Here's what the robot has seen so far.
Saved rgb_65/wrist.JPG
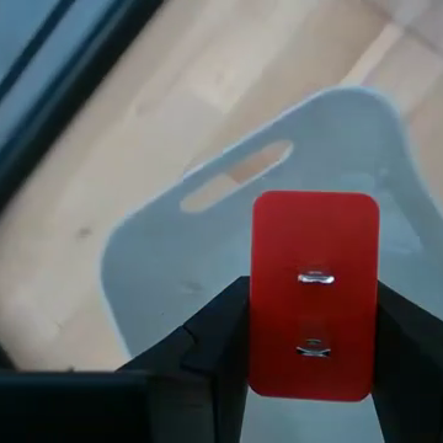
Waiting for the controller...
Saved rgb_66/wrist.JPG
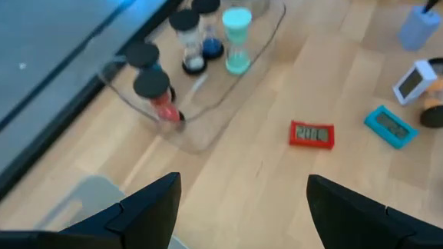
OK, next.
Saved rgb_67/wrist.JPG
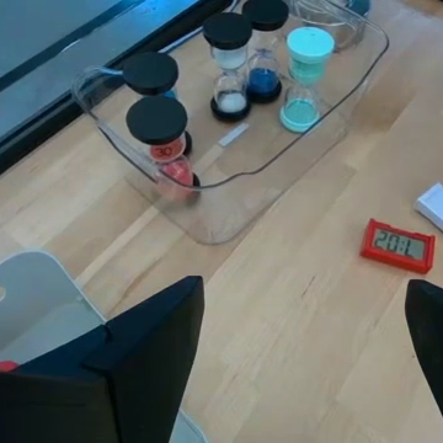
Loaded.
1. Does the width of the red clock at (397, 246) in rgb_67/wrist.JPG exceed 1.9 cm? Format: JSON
{"estimate": true}
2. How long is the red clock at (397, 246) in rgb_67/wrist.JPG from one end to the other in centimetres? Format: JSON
{"estimate_cm": 6.4}
